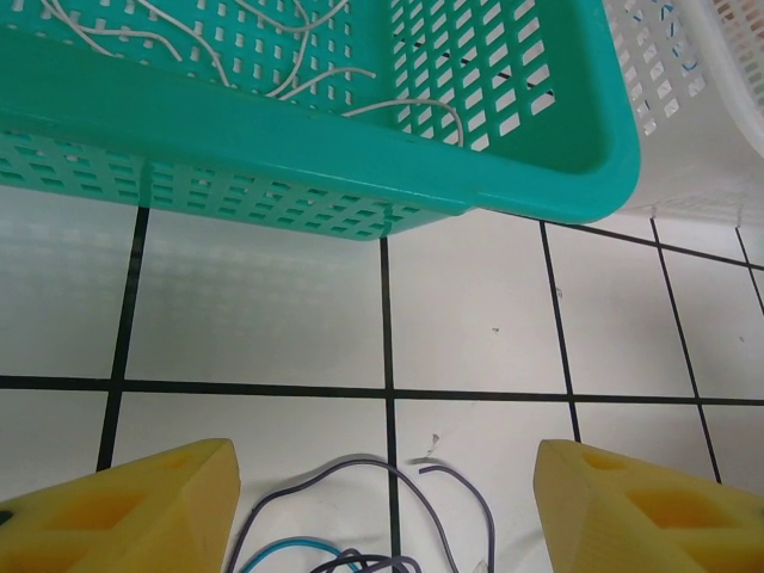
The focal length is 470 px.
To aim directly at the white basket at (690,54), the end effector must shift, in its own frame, up.
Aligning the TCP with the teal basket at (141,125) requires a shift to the left.
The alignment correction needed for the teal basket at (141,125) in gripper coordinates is 4.2cm left and 6.2cm up.
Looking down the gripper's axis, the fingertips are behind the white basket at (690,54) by 15.0cm.
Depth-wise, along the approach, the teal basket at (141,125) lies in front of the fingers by 1.4cm.
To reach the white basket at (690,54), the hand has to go right.
